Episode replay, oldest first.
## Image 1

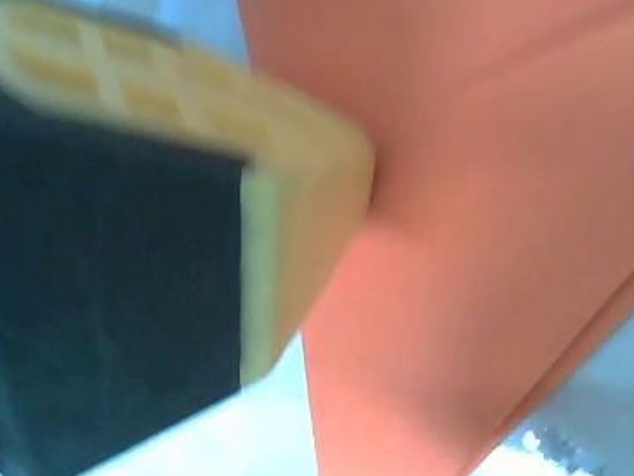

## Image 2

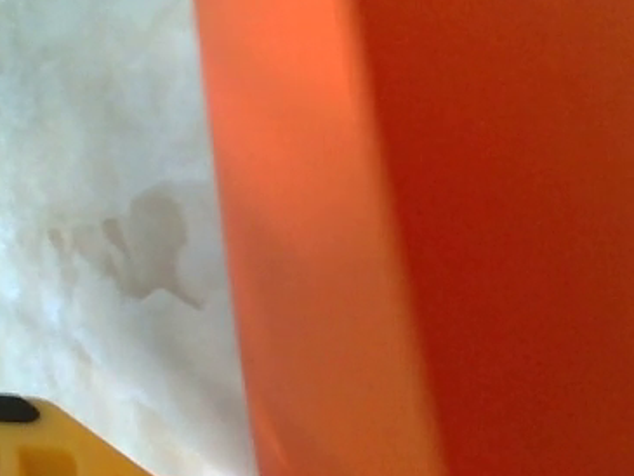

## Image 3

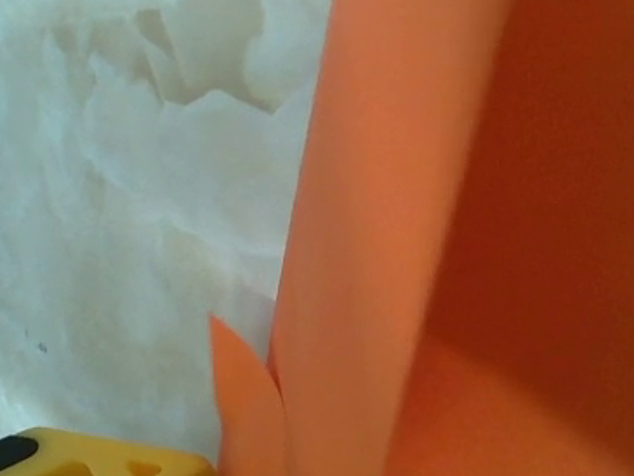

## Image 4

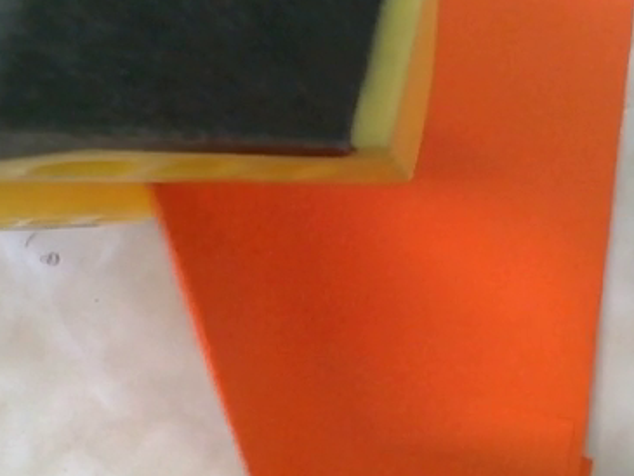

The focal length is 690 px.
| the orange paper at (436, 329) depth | 13 cm. |
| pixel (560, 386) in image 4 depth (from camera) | 12 cm. |
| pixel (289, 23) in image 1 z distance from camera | 12 cm. |
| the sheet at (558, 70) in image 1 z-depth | 9 cm. |
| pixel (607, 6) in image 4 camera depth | 15 cm. |
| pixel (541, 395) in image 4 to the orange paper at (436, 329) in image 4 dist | 2 cm. |
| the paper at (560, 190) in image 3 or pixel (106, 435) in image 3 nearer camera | The paper at (560, 190) in image 3. |
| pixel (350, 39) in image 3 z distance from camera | 12 cm. |
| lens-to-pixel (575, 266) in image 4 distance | 13 cm. |
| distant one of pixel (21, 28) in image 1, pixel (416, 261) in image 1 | Pixel (416, 261) in image 1. |
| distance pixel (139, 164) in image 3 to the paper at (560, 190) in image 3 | 10 cm. |
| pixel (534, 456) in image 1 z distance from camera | 10 cm. |
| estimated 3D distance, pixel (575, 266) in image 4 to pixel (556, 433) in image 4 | 3 cm. |
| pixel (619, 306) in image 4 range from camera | 13 cm. |
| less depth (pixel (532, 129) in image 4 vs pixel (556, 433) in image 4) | Pixel (556, 433) in image 4. |
